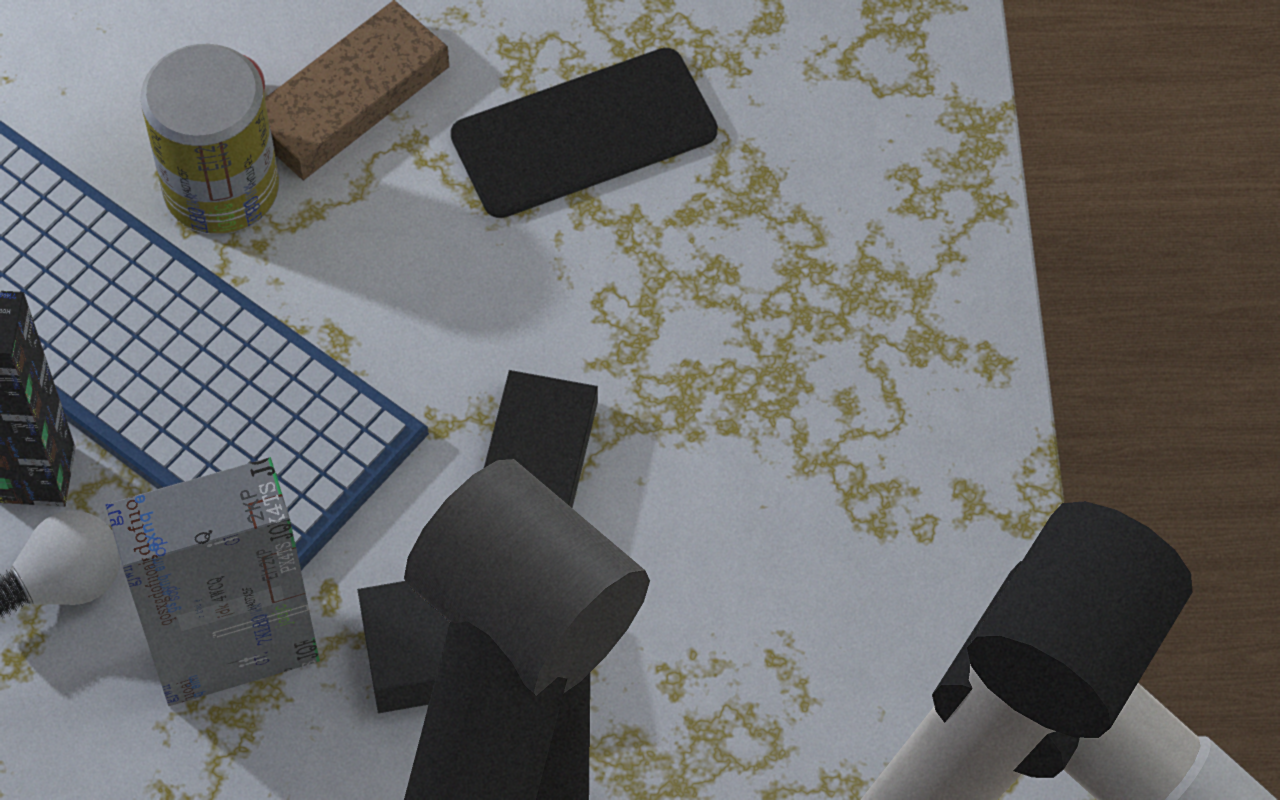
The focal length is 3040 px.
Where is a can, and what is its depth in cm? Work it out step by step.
Pixel: (210, 138)
Endpoints: (193, 45), (226, 233)
Span in the image = √((226 - 193)² + (233 - 45)²) = 191 px
True span ≈ 12.5 cm
Distance from the camera = focal length · true span / span in the image = 3040 · 12.5 / 191 = 199.0 cm
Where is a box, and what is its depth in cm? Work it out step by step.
Pixel: (352, 88)
Endpoints: (274, 147), (426, 28)
Span in the image = √((426 - 274)² + (147 - 28)²) = 193 px
True span ≈ 13.0 cm
Distance from the camera = focal length · true span / span in the image = 3040 · 13.0 / 193 = 204.8 cm
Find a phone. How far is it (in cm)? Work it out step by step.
Pixel: (583, 132)
Endpoints: (468, 173), (698, 90)
Span in the image = √((698 - 468)² + (173 - 90)²) = 245 px
True span ≈ 16.0 cm
Distance from the camera = focal length · true span / span in the image = 3040 · 16.0 / 245 = 198.5 cm
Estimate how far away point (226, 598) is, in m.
1.669
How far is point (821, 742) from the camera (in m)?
1.756
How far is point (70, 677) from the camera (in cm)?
177.2
